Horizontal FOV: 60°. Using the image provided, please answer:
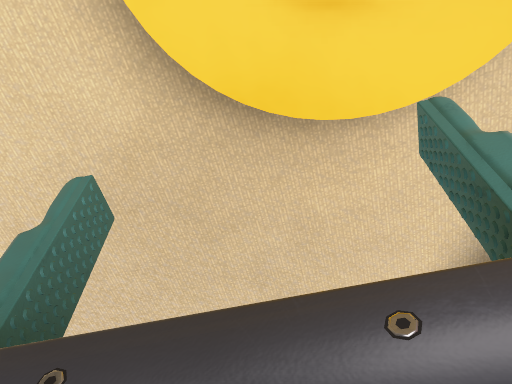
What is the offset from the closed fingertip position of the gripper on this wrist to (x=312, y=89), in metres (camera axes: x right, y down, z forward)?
(0.032, -0.047, 0.089)

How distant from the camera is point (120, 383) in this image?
61 mm

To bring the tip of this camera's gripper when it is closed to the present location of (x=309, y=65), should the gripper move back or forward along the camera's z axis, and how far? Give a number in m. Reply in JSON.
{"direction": "forward", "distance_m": 0.082}

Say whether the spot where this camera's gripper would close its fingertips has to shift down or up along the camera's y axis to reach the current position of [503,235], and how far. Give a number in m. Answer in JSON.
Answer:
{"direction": "down", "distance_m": 0.019}

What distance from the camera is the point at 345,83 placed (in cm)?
24.0

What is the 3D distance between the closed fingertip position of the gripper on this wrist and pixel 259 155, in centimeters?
16.2

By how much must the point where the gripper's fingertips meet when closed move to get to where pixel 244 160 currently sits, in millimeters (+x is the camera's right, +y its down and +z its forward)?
(-8, -13, 164)

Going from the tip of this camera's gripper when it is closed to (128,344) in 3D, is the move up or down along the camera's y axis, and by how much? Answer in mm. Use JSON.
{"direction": "down", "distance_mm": 33}

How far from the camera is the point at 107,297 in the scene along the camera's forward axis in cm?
38.9

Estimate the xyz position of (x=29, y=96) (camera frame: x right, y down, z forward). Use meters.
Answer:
(-0.148, -0.063, 0.288)

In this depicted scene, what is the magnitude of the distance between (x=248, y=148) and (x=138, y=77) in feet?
0.285

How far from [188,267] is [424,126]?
27.1 cm

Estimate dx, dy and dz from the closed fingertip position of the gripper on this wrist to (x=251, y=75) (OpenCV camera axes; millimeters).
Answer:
(-2, -53, 84)

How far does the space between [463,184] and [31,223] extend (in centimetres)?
32.6

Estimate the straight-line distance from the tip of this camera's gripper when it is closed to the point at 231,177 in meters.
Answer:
0.172

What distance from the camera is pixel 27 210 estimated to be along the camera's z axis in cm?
33.7

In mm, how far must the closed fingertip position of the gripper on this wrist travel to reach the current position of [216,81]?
102

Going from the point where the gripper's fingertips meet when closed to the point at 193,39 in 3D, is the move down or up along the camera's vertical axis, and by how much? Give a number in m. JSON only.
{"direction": "up", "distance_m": 0.069}

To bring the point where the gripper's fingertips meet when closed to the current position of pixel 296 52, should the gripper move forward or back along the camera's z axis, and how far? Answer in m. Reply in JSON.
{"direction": "forward", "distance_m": 0.078}

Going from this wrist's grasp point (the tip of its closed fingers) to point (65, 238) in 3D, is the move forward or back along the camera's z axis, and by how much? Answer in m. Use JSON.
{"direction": "back", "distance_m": 0.023}
